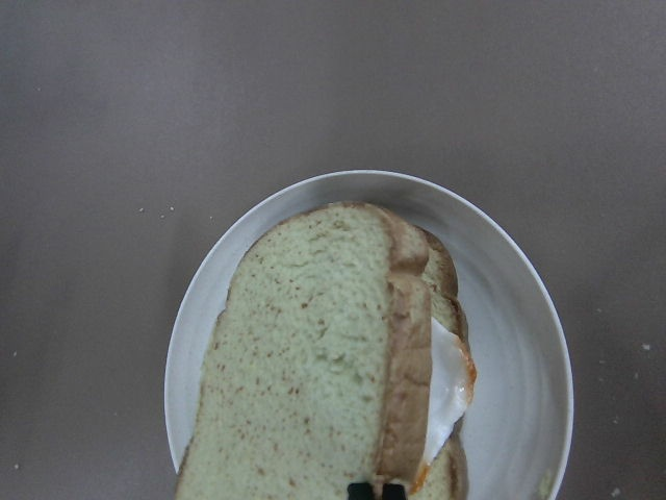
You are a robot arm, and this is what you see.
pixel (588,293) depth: 21.0 cm
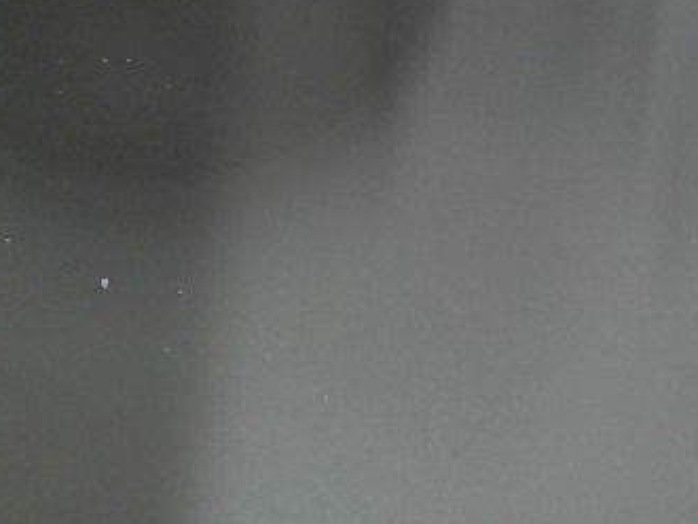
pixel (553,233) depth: 33.0 cm
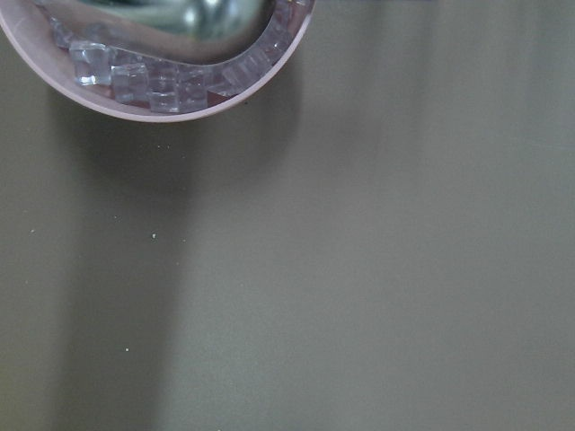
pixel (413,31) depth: 35.1 cm
